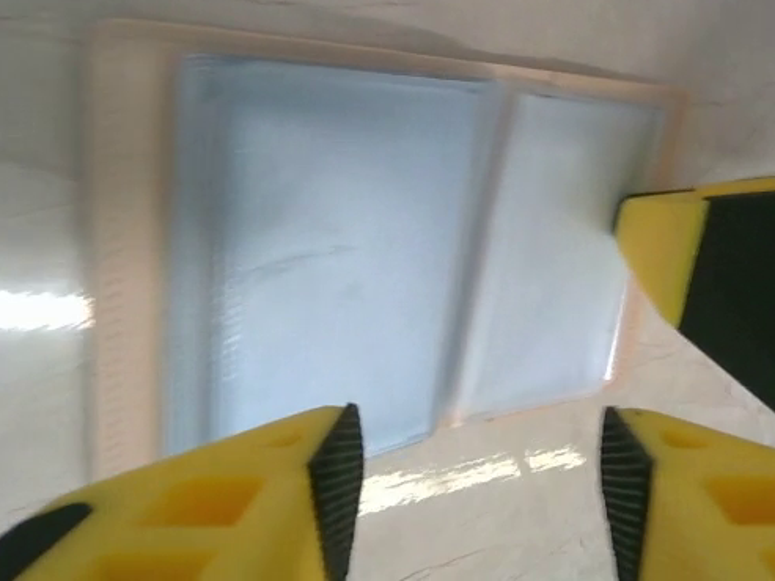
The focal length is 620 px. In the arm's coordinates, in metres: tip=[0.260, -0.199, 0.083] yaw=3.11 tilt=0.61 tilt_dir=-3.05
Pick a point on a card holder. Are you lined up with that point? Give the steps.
Card holder: at (329, 252)
Going straight down, the gripper lands at: (317, 270)
Offset right in the image ≈ 0.004 m
Offset up in the image ≈ 0.004 m
Image right, in the arm's axes = (cos(yaw), sin(yaw)) = (cos(3.11), sin(3.11)) = (-1.000, 0.032)
Image up, in the arm's axes = (-sin(yaw), cos(yaw)) = (-0.032, -1.000)
Move = offset right * image right + offset up * image up = 0.004 * (-1.000, 0.032) + 0.004 * (-0.032, -1.000) = (-0.004, -0.004) m
New position = tip + move = (0.260, -0.199) + (-0.004, -0.004) = (0.256, -0.203) m
Length of the move = sqrt((-0.004)^2 + (-0.004)^2) = 0.006 m
Lined up (within 0.02 m)? 0.006 < 0.02, so yes
